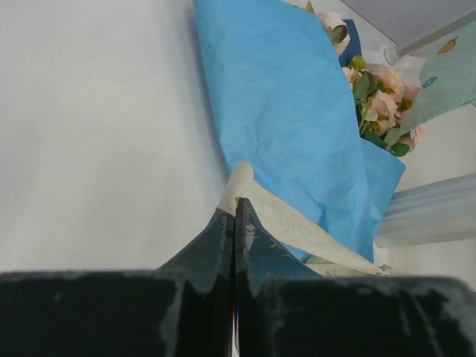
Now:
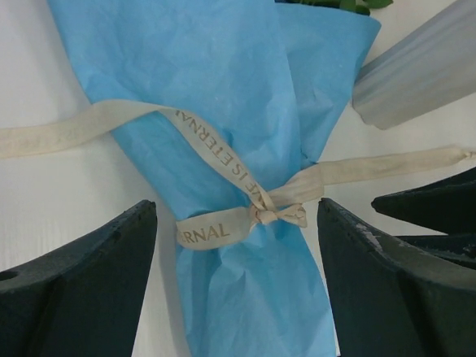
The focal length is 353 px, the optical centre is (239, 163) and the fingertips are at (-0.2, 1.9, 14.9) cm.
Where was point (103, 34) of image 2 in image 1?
[246, 126]
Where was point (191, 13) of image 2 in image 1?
[306, 123]
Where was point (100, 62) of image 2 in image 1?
[240, 144]
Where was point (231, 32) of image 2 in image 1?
[329, 143]
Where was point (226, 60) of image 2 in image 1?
[324, 157]
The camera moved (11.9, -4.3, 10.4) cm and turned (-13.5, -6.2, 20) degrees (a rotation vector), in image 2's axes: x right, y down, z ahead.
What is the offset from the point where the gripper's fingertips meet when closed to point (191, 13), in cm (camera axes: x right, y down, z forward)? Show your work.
In image 1: (306, 123)
Lens distortion: small
With the camera's turn undone = (306, 123) rotated by (13.5, 6.2, -20) degrees = (317, 4)
Shift in x = 317 - 191 = 126 px
Pixels from centre = 317 - 239 = 78 px
Depth = (focal length · move right - pixels from centre · move ahead) / shift = (353 · 11.9 - 78 · 10.4) / 126 = (4200.7 - 811.2) / 126 = 3389.5 / 126 = 26.9 cm
Right of the camera ≈ -3.7 cm
Down from the camera ≈ -11.6 cm
Offset = (right, down, depth) - fingertips = (-3.7, -11.6, 26.9) - (-0.2, 1.9, 14.9) = (-3.5, -13.5, 12.0) cm
Is that point where the fingertips would close? no
